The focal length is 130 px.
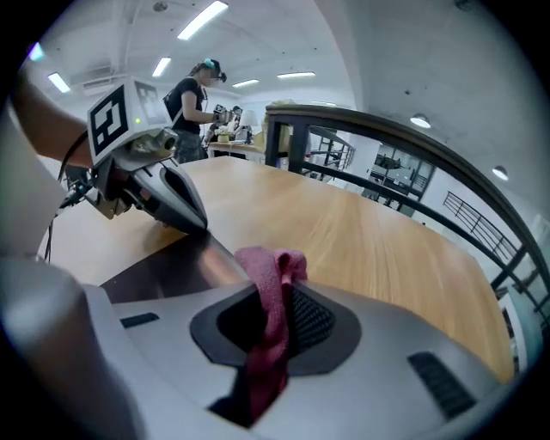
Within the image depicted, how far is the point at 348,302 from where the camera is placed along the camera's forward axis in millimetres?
61

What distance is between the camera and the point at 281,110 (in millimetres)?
463

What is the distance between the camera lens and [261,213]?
0.720 ft

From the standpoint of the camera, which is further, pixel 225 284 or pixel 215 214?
pixel 215 214

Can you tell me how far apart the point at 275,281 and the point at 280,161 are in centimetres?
69.5

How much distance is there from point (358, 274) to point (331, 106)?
531 millimetres

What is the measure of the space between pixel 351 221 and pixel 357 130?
1.191ft

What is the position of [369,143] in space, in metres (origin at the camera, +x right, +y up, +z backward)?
(3.785, 2.981, -4.284)

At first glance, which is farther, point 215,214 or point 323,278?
point 215,214

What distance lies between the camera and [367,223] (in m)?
0.233

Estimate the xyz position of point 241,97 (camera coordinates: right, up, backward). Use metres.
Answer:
(-1.554, 5.017, -4.223)

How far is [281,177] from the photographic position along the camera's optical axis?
0.397m

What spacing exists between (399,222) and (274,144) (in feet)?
1.960

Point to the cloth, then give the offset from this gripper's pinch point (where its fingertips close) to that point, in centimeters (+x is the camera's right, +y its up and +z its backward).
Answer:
[267, 262], offset (-0.2, 1.6, 0.8)

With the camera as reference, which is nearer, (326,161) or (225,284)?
(225,284)

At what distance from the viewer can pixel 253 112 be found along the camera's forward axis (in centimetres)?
117.4

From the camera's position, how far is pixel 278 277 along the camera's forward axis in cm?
9.0

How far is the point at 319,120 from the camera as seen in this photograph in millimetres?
415
